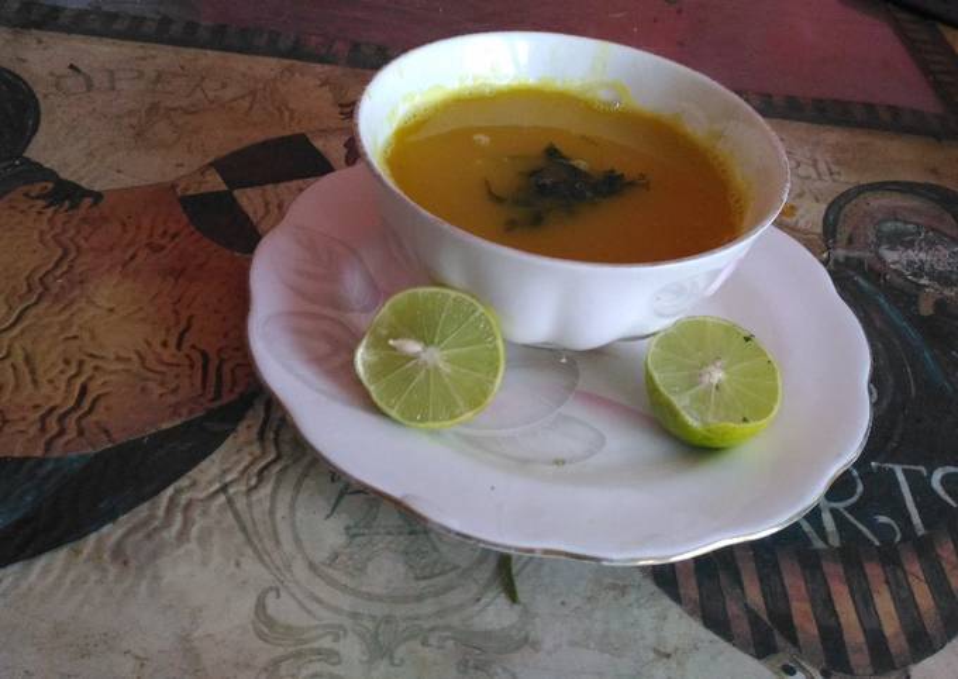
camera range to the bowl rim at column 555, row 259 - 36.1 cm.
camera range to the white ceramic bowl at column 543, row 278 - 36.5 cm.
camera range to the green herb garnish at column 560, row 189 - 43.9 cm.
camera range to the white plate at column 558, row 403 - 39.7 cm.
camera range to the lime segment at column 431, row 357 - 37.5 cm.
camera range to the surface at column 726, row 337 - 39.7 cm.
